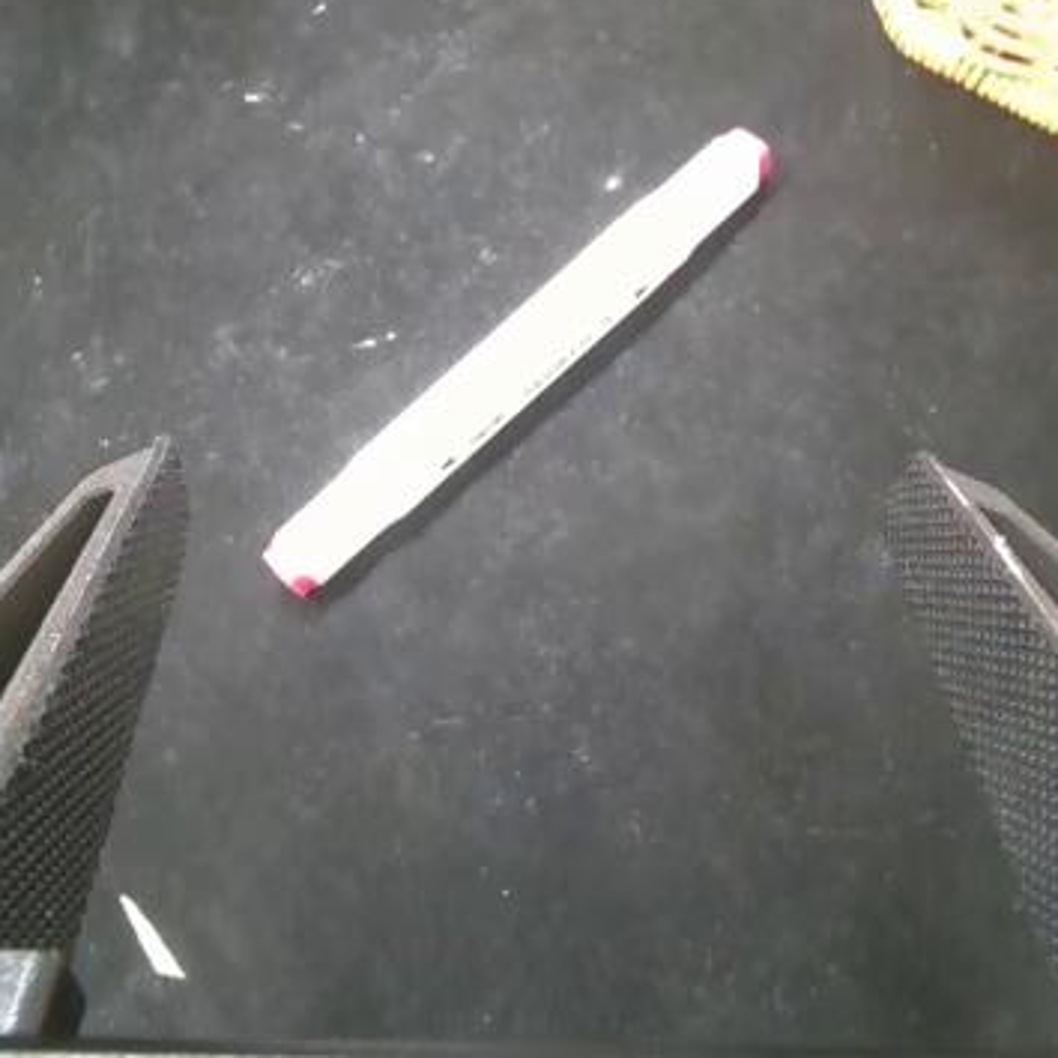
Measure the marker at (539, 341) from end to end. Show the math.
True span ≈ 15.1 cm
Opposite edges: (278, 578), (761, 140)
Span in pixels = √((761 − 278)² + (578 − 140)²) = 652 px
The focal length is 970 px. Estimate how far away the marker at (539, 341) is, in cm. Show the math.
Distance = focal length × true span / span in pixels = 970 × 15.1 / 652 = 22.5 cm
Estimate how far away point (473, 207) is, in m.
0.253
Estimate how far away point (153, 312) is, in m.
0.266
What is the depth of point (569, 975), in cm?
18.3
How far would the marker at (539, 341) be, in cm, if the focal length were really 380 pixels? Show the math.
Distance = focal length × true span / span in pixels = 380 × 15.1 / 652 = 8.8 cm
